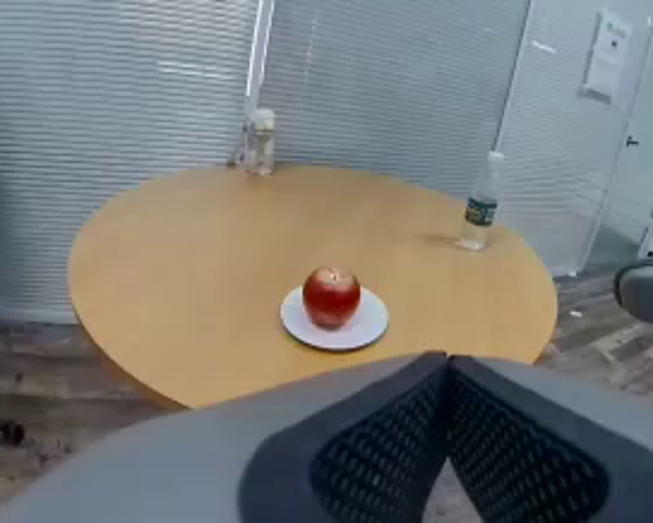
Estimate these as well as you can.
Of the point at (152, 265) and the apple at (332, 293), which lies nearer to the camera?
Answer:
The apple at (332, 293)
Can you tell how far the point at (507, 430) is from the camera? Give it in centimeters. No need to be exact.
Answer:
Around 8cm
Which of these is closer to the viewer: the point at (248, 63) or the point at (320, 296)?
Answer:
The point at (320, 296)
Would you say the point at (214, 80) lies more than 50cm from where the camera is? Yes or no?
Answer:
Yes
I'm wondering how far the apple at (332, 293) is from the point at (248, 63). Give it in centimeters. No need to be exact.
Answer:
Around 97cm
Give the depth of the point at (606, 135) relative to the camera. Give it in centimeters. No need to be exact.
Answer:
Around 168cm
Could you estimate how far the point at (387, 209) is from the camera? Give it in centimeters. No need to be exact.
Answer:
Around 92cm
